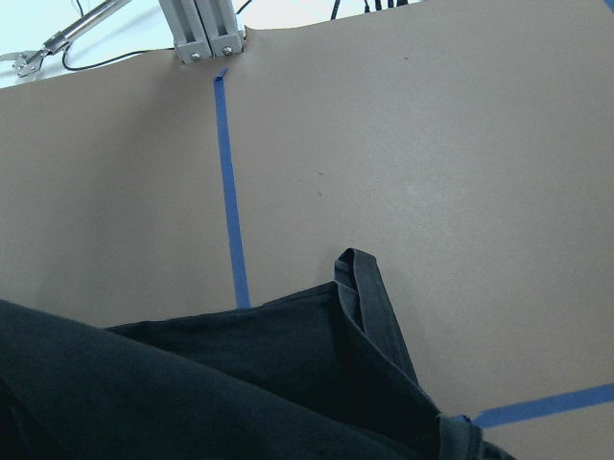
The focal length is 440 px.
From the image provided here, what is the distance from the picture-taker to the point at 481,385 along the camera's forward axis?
0.28 metres

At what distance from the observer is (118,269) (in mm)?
348

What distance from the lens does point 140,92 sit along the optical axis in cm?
44.4

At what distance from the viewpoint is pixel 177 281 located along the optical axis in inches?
13.31

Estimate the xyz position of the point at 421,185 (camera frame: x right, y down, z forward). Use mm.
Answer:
(92, -35, 359)

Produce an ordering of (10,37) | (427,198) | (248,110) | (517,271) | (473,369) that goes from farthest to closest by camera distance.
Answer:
(10,37) → (248,110) → (427,198) → (517,271) → (473,369)

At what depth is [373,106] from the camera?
0.41 m

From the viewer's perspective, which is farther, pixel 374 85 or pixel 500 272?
pixel 374 85

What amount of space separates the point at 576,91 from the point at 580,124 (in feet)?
0.12

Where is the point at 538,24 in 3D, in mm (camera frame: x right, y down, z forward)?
(229, -203, 439)

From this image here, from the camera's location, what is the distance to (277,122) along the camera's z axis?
0.41 meters

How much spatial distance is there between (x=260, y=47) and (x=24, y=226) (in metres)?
0.28

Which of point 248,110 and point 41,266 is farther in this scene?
point 248,110

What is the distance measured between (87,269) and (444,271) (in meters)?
0.27

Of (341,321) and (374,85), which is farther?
(374,85)

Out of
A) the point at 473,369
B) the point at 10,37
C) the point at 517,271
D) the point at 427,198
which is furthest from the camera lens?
the point at 10,37

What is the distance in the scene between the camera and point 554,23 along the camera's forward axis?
43.8 cm

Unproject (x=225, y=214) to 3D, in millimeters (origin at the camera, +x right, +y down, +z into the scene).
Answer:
(-68, -12, 364)

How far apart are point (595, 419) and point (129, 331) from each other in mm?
305

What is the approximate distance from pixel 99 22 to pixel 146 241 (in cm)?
45.0

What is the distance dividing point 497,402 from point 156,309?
0.24 m

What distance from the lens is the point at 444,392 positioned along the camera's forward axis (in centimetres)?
28.1

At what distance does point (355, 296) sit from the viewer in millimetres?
311
